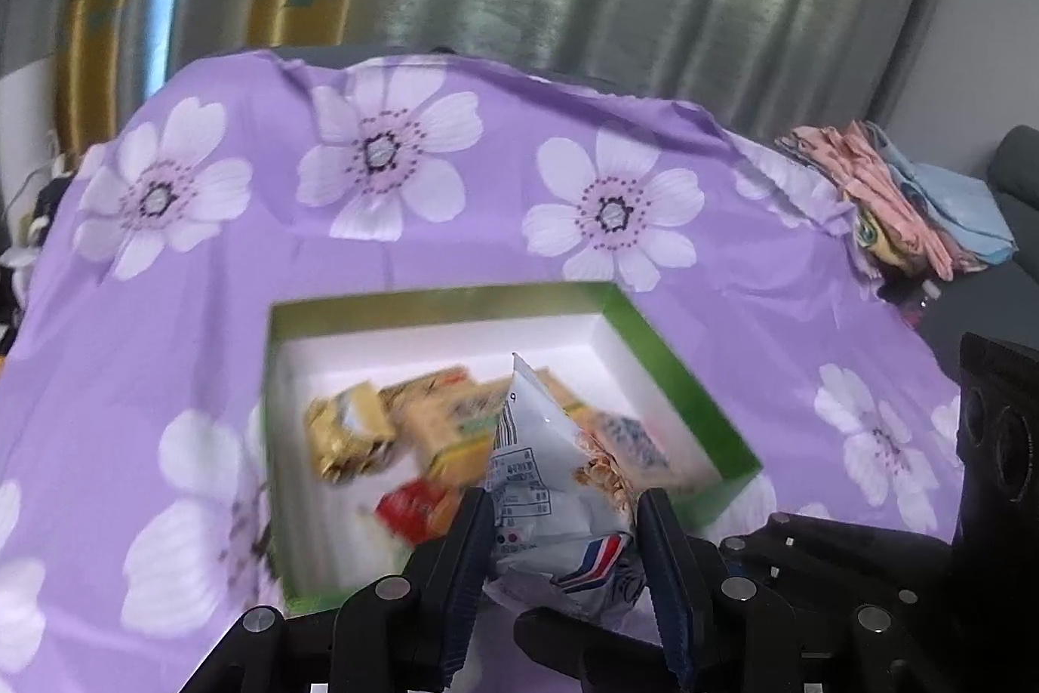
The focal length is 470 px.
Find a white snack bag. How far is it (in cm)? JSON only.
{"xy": [566, 554], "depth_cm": 10.8}
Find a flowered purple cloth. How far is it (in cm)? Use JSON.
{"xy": [260, 183], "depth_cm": 41.9}
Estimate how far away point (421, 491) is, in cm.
22.7
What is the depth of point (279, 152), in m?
0.41
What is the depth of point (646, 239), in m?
0.58
